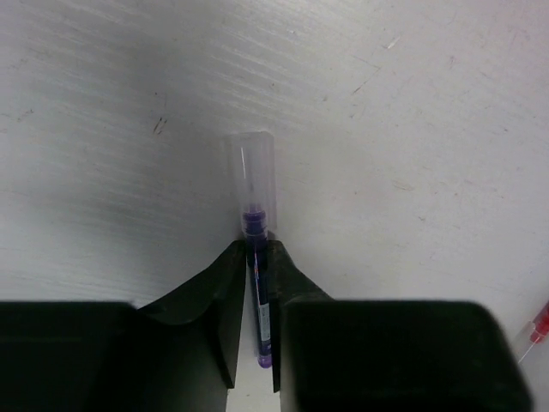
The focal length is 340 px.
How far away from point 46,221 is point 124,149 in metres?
0.043

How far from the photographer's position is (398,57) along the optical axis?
0.114m

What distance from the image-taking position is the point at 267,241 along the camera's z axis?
0.149 metres

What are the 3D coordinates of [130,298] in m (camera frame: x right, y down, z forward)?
(-0.063, 0.041, 0.154)

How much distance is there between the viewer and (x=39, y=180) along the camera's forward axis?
0.379ft

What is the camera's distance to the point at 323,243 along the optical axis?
0.157 m

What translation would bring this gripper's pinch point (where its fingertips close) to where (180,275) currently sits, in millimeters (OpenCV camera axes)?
(-34, 13, 2)

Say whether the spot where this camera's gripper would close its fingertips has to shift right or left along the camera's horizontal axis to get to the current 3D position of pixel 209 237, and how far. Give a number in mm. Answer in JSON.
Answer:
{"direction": "left", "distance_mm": 19}

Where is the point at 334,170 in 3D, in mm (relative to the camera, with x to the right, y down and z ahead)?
(27, -16, 136)

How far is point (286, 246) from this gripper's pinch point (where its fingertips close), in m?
0.014

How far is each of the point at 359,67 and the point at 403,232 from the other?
0.277ft

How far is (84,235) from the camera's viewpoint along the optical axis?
13.1 cm

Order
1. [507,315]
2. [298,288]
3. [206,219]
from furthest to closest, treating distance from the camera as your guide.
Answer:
[507,315], [206,219], [298,288]

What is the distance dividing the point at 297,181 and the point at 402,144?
4.5 centimetres

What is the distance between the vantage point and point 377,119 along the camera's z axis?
0.126m

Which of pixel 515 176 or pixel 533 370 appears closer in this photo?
pixel 515 176

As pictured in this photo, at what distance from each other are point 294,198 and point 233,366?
6.7 centimetres

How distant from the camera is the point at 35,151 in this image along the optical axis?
0.360 ft

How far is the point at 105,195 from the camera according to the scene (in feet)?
0.405

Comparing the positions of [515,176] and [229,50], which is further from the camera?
[515,176]

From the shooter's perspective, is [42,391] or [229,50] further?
[229,50]

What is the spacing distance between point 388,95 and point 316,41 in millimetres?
34

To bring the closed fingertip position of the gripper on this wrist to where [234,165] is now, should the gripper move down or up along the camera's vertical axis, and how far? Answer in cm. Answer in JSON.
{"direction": "up", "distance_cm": 3.3}

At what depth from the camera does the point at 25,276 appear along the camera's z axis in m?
0.137

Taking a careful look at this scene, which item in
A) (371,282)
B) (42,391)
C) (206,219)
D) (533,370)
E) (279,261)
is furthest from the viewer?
(533,370)

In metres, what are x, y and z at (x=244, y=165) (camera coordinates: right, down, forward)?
(-0.009, -0.017, 0.127)

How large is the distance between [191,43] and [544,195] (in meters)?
0.180
